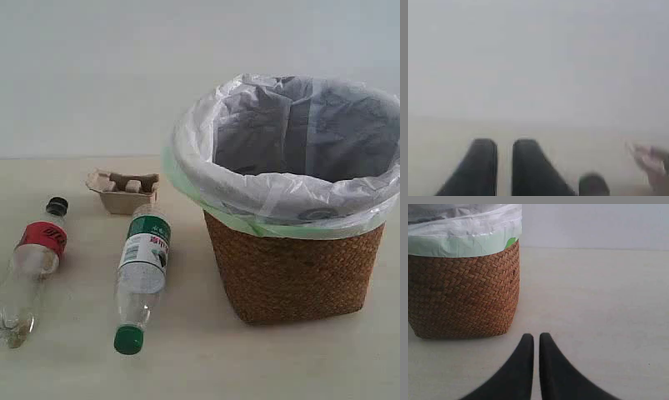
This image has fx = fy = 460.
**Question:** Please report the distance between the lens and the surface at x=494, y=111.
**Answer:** approx. 0.715 m

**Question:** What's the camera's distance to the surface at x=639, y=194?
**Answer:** approx. 0.596 m

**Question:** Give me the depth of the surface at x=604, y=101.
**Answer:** approx. 0.711 m

